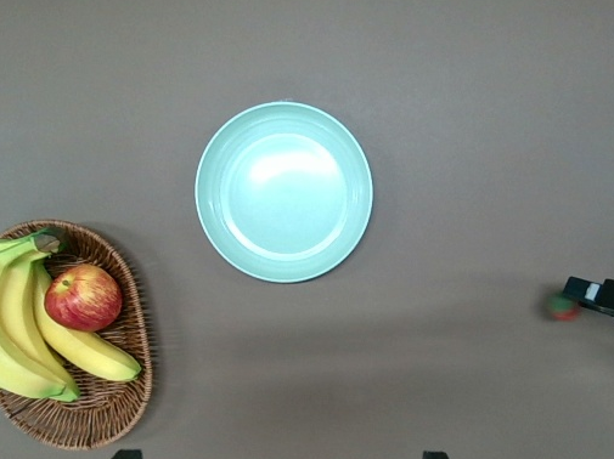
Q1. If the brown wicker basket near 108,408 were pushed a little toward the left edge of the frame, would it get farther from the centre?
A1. Yes.

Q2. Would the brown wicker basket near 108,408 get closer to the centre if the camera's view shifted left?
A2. Yes.

